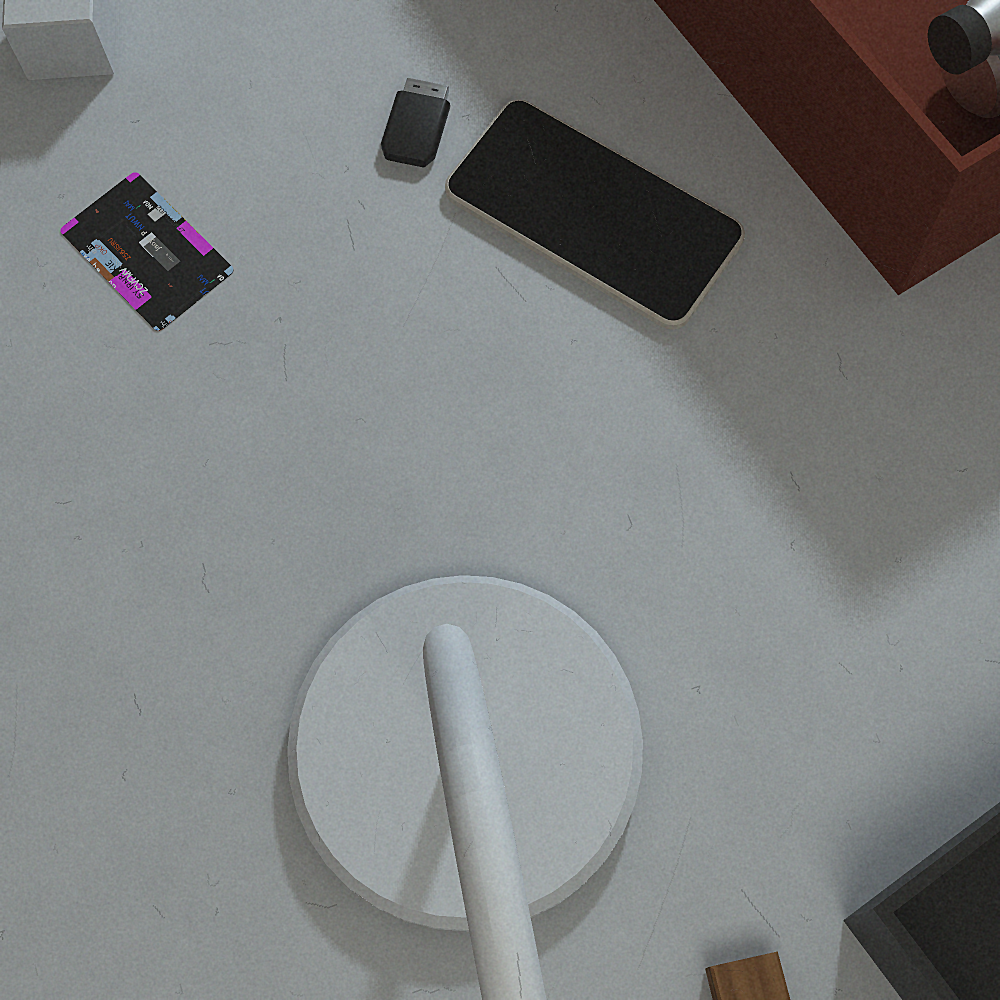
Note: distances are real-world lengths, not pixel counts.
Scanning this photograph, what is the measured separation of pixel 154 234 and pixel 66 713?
0.865ft

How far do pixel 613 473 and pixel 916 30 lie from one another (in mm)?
321

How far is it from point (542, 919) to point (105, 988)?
201 mm

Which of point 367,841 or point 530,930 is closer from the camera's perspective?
point 530,930

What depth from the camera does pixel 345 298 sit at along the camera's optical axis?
805mm

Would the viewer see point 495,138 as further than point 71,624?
Yes

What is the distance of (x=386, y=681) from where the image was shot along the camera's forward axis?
71.5 centimetres

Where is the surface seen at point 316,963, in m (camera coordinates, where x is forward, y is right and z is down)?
(0.689, -0.084, 0.212)

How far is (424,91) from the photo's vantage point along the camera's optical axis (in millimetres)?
839

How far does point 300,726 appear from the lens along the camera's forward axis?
0.708m

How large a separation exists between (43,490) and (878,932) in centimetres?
45.6

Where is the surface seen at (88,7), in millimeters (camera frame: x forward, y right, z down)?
(812, -222, -265)

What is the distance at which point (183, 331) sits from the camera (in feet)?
2.622

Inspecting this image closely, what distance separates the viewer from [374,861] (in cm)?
68.6

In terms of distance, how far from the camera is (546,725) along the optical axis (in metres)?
0.706

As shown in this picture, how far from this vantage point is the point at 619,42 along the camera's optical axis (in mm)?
858

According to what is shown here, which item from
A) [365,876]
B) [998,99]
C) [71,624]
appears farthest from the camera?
[998,99]
